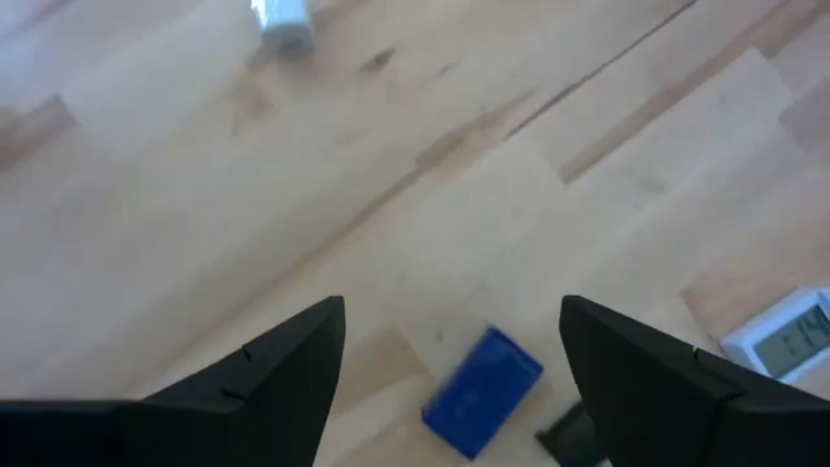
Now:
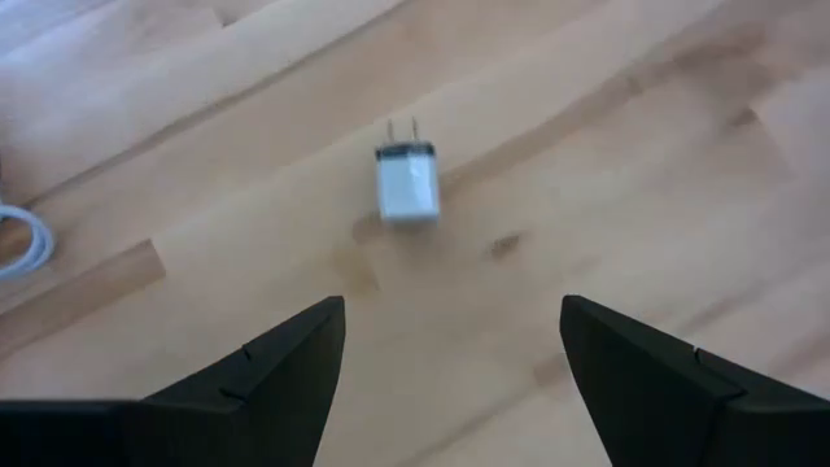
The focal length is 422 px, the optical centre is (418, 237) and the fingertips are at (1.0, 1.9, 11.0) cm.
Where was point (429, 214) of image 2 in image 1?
[302, 22]
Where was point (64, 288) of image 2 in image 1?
out of view
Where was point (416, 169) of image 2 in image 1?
out of view
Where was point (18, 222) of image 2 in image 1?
out of view
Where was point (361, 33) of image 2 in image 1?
out of view
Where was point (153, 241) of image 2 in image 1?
[61, 96]
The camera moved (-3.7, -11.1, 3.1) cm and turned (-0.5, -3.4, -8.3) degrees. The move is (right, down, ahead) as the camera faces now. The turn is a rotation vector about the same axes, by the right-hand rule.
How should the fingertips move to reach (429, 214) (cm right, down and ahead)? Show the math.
In image 1: (302, 22)
Lens distortion: small
Without the rotation = (302, 22) rotated by (0.5, 3.4, 8.3) degrees = (360, 7)
Disparity in y = 7 - 214 = -207 px
Pixels from centre = 7 - 237 = -230 px
Depth = (focal length * move down - pixels from centre * move ahead) / disparity = (422 * (-11.1) - (-230) * 3.1) / (-207) = (-4684.2 - (-713)) / (-207) = -3971.2 / (-207) = 19.2 cm
Right of the camera = (x - centre x) * depth / focal length = (429 - 418) * 19.2 / 422 = 0.5 cm
Down from the camera = (y - centre y) * depth / focal length = (214 - 237) * 19.2 / 422 = -1.0 cm
Offset = (right, down, depth) - fingertips = (0.5, -1.0, 19.2) - (1.0, 1.9, 11.0) = (-0.5, -2.9, 8.2) cm
Between the fingers? no
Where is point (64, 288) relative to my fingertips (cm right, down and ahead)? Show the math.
In image 1: out of view, so can't triangulate
Depth by eye: about 21.0 cm
Right of the camera: about -17.9 cm
Down from the camera: about 2.6 cm
Offset = (right, down, depth) - fingertips = (-17.9, 2.6, 21.0) - (1.0, 1.9, 11.0) = (-18.9, 0.7, 10.0) cm
Between the fingers? no
